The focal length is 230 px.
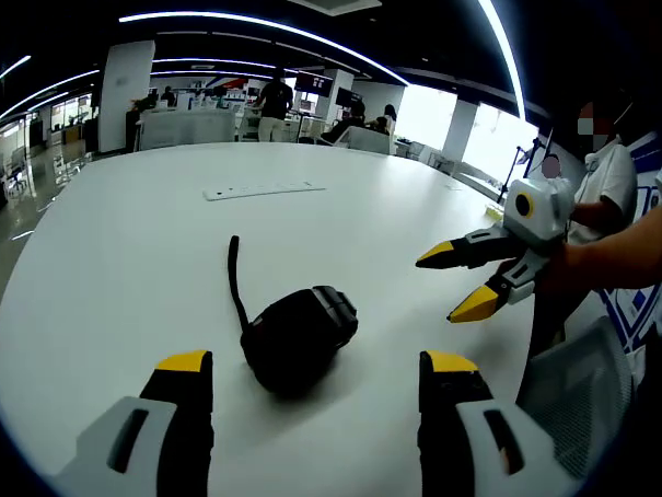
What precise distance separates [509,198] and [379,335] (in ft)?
0.714

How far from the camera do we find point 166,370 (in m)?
0.071

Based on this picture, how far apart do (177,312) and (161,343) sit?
0.135 ft

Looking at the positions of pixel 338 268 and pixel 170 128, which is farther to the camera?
pixel 170 128

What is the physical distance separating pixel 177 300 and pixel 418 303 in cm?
30.0

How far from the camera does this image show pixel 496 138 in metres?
3.907

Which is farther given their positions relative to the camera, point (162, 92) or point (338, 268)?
point (162, 92)

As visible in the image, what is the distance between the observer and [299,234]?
370 millimetres

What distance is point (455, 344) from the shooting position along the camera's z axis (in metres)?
0.243

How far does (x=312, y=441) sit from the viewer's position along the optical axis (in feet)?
0.426

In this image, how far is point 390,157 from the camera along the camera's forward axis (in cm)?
152.1

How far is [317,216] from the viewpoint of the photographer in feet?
1.446

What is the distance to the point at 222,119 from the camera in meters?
0.855

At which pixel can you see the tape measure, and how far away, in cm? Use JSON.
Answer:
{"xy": [302, 335], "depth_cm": 13.1}

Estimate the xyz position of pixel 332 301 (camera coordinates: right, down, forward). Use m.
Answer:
(0.001, 0.036, 0.152)

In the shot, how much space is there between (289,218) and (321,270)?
5.72 inches

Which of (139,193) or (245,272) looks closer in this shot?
(245,272)

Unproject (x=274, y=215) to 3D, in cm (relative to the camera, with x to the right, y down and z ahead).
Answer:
(-10.3, -6.1, 40.7)
